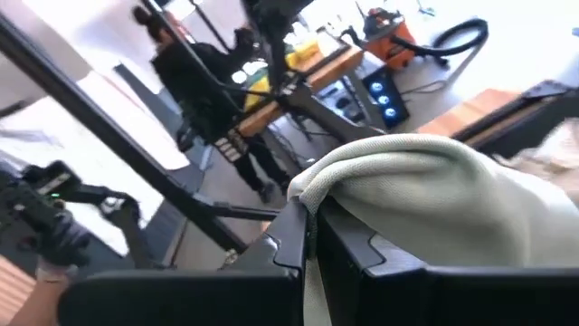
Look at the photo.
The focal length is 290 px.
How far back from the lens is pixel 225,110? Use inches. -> 74.1 in.
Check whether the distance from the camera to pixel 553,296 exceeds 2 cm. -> Yes.
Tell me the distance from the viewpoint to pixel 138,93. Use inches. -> 153.2 in.
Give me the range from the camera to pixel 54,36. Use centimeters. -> 343.6 cm.
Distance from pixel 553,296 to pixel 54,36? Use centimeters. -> 463.9 cm.
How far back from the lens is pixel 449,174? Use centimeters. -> 10.4 cm.
